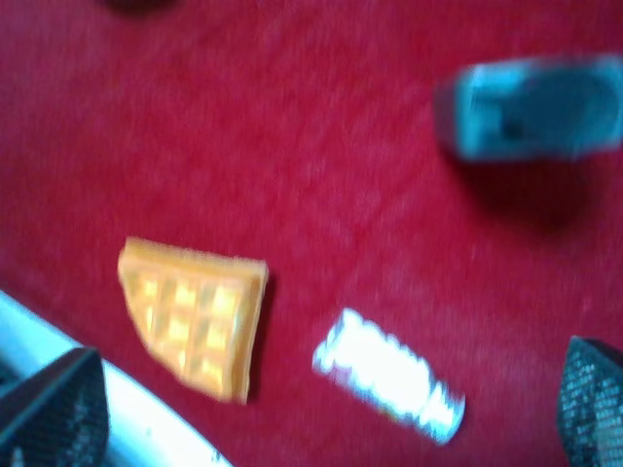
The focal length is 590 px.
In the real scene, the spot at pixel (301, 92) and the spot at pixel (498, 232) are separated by 5in, point to point.
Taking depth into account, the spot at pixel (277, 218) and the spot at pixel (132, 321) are 5in apart.
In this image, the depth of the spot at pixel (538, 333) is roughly 14in.
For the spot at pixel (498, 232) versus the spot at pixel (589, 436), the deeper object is the spot at pixel (498, 232).
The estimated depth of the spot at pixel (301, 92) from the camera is 13in.
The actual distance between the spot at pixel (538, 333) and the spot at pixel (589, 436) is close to 10in.
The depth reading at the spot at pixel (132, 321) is 15in.
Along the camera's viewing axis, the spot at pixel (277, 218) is 14in out.
